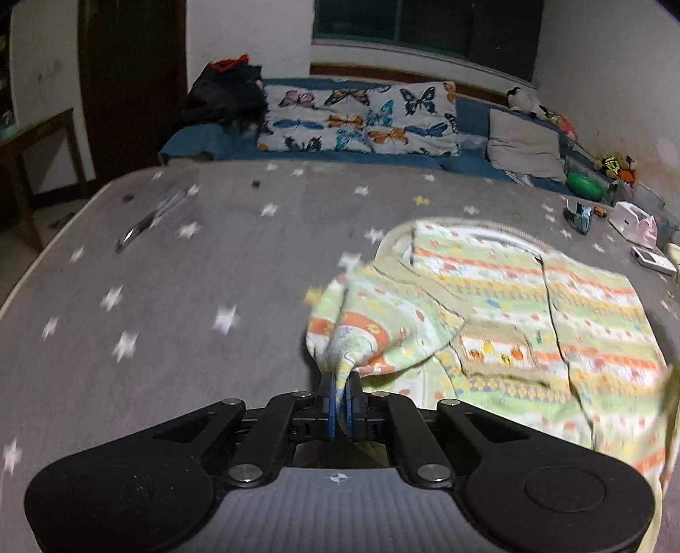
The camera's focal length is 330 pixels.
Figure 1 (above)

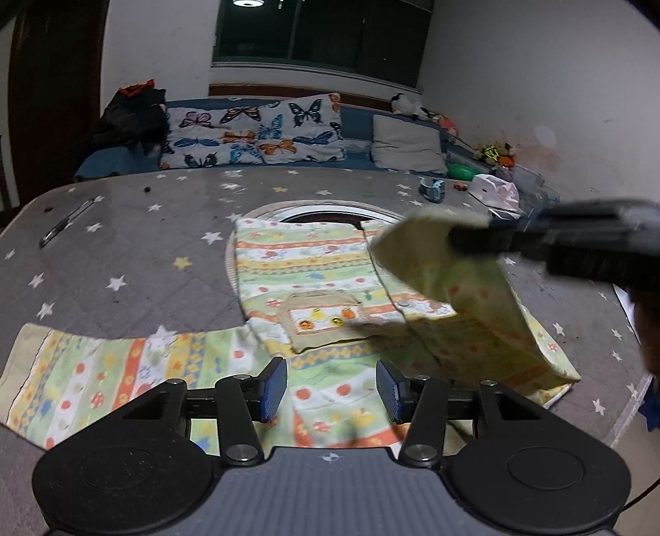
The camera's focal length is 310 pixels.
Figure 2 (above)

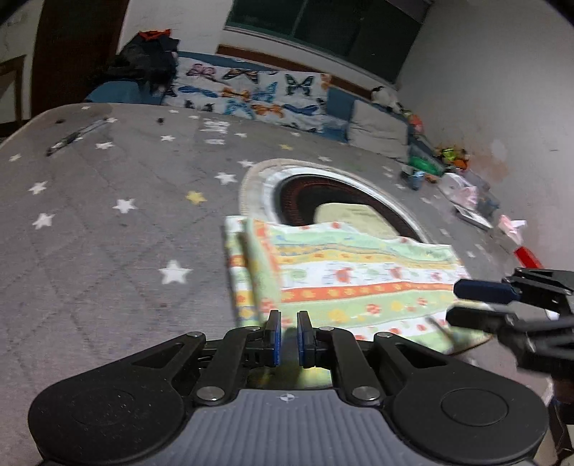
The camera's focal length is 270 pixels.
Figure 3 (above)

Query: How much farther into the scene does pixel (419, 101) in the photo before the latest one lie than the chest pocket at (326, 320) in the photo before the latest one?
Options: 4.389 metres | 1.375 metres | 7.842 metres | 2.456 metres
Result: 2.456 metres
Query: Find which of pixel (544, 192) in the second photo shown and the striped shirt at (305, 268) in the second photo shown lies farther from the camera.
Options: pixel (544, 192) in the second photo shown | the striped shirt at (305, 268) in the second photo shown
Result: pixel (544, 192) in the second photo shown
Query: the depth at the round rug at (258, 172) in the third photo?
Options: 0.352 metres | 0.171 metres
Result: 0.352 metres
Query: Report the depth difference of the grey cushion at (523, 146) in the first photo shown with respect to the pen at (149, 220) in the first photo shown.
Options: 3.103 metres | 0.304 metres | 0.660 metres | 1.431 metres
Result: 1.431 metres
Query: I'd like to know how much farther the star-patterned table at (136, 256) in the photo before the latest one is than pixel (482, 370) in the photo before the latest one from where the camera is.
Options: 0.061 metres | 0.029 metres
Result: 0.061 metres
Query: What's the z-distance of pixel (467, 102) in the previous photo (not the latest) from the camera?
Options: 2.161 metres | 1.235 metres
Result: 2.161 metres
